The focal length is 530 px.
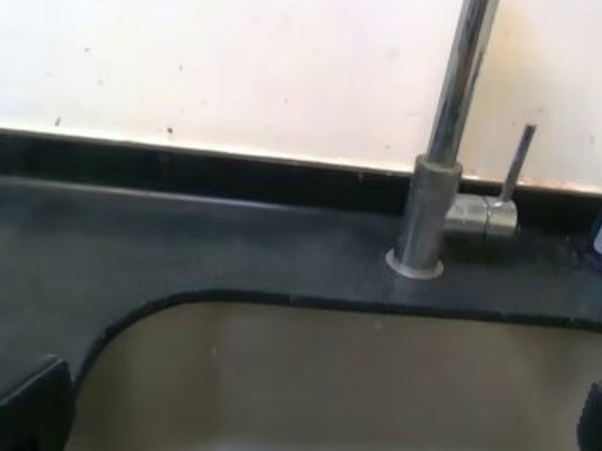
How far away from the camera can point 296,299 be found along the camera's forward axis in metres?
0.386

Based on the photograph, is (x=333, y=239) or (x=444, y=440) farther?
(x=333, y=239)

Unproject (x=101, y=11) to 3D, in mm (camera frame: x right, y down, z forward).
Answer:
(-165, -177, 437)

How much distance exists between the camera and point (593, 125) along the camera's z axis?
1.651 feet

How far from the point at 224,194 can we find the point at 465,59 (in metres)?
0.248

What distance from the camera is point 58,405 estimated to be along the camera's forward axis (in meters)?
0.094

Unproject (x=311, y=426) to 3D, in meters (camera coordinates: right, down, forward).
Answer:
(0.007, 0.121, 0.318)

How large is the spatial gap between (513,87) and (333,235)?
0.222 meters

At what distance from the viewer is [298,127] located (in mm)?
488

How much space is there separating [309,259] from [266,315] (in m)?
0.072

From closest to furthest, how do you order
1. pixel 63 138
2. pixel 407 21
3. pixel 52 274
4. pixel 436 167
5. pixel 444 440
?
pixel 444 440, pixel 52 274, pixel 436 167, pixel 407 21, pixel 63 138

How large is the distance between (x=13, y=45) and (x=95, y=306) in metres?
0.251

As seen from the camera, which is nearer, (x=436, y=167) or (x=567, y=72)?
(x=436, y=167)

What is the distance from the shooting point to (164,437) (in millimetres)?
300

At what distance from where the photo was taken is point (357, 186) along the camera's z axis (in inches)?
19.68

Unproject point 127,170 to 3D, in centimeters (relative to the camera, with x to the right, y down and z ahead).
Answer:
(-15.9, -5.1, 48.9)

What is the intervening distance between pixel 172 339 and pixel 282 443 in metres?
0.102

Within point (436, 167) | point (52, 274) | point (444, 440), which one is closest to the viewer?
point (444, 440)

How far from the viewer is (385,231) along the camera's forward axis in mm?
493

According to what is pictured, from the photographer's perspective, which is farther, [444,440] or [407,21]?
[407,21]

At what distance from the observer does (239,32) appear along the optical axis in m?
0.448

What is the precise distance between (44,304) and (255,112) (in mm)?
238

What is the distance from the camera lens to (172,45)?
0.451m
